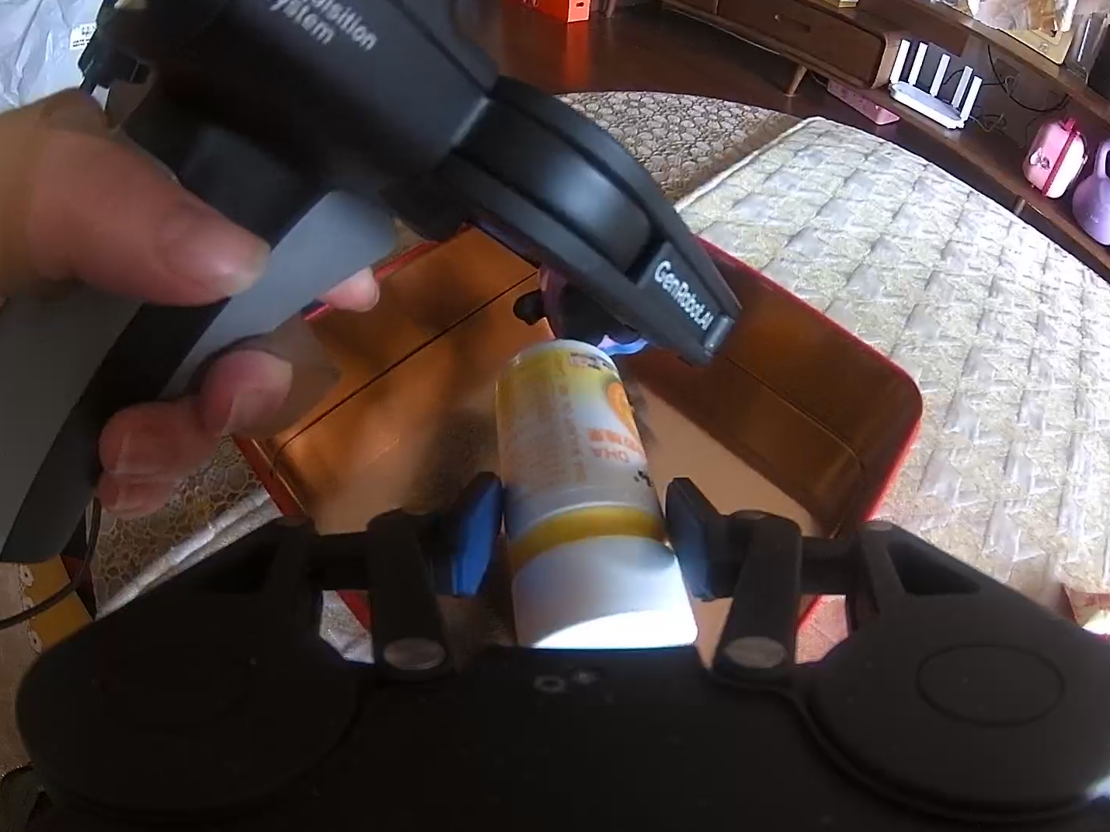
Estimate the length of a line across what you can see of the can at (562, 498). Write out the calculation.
Physical span: about 3.5 cm
Edge pixels: (506, 504), (654, 489)
Apparent span = sqrt((654 - 506)^2 + (504 - 489)^2) = 149 px
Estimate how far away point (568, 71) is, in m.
1.628
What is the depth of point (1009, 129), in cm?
131.5
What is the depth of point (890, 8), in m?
1.290
